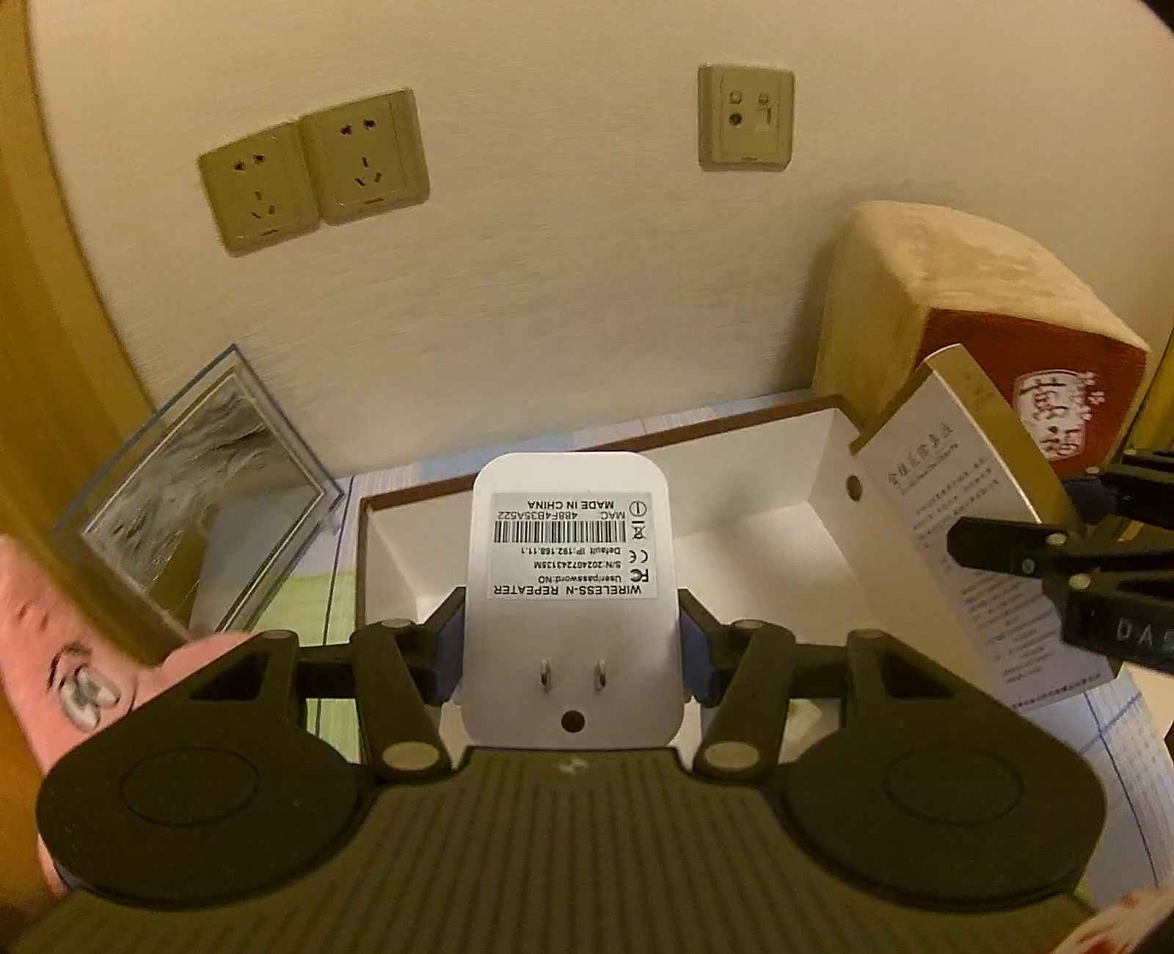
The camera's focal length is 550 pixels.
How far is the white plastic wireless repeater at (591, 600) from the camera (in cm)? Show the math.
Actual span ≈ 5.3 cm
Edges: (466, 600), (677, 600)
Apparent span = 677 - 466 = 211 px
Distance from the camera = focal length * actual span / apparent span = 550 * 5.3 / 211 = 13.8 cm
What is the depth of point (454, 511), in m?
0.35
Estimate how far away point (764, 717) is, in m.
0.07
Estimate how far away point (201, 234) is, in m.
0.33
